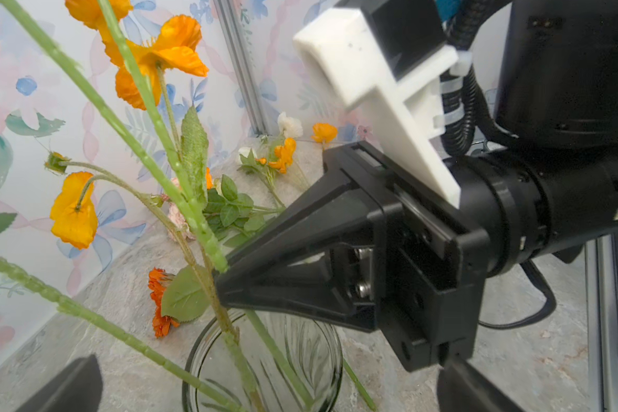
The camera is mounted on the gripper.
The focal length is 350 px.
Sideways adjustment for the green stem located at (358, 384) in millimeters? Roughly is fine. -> Right: 97 mm.
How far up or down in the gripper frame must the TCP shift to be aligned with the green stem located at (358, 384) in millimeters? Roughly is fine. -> Down: 279 mm.
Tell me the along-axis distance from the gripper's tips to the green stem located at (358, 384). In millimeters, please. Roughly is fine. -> Approximately 182 mm.
